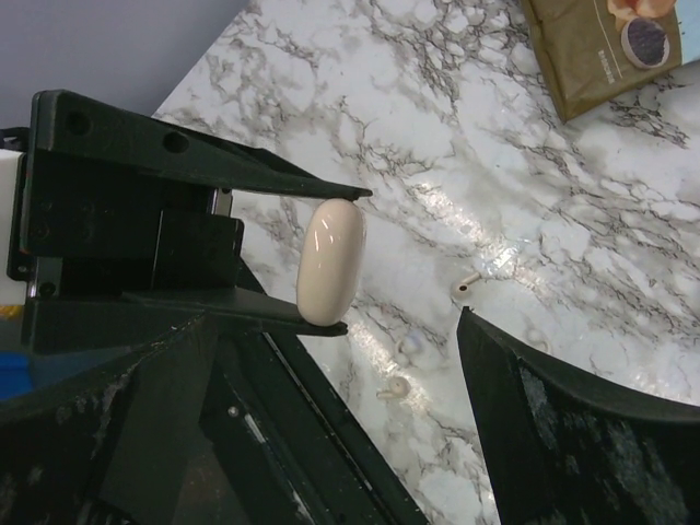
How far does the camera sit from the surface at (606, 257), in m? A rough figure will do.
0.36 m, roughly.
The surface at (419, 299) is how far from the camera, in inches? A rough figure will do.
It's about 17 in away.
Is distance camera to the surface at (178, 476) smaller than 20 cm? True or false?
True.
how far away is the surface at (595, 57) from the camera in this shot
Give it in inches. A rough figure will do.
Somewhere near 14 in.
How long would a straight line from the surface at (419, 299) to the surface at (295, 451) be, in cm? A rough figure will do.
It comes to 20 cm.
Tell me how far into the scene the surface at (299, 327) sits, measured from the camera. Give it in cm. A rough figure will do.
Depth: 19 cm.
